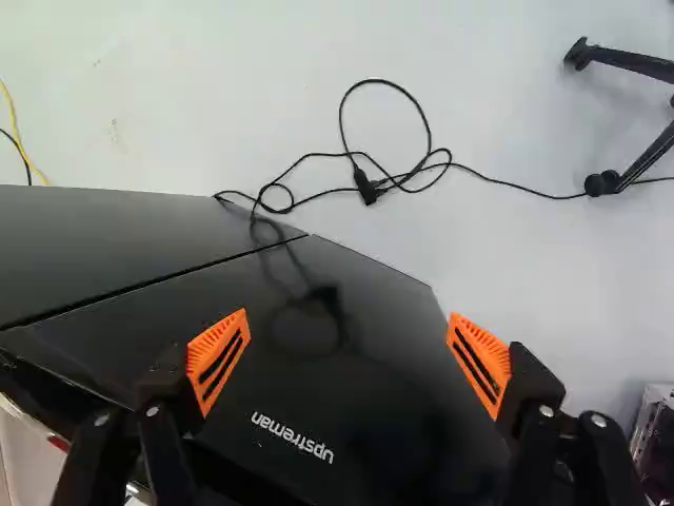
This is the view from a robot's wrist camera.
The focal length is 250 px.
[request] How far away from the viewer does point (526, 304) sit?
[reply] 85.5 centimetres
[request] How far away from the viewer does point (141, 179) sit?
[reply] 101.7 centimetres
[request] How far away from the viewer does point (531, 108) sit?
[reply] 74.3 centimetres
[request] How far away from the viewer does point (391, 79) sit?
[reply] 79.1 centimetres
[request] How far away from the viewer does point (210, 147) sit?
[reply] 93.8 centimetres
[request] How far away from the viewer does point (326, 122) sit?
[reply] 85.0 centimetres
